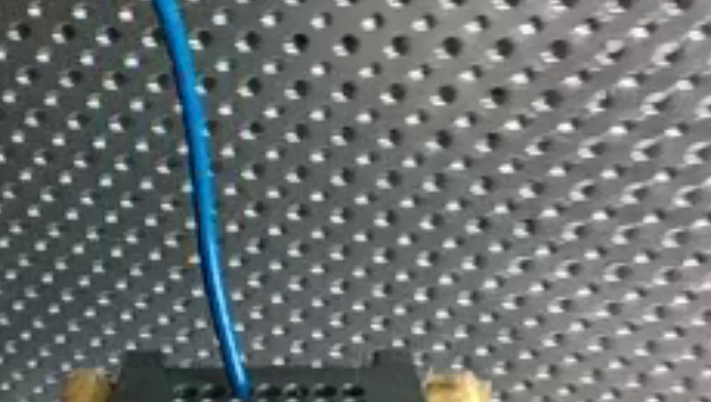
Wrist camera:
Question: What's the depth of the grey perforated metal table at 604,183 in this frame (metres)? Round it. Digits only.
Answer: 0.40

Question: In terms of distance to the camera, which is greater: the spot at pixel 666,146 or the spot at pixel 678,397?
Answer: spot at pixel 678,397

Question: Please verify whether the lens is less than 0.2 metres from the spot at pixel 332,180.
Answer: No.

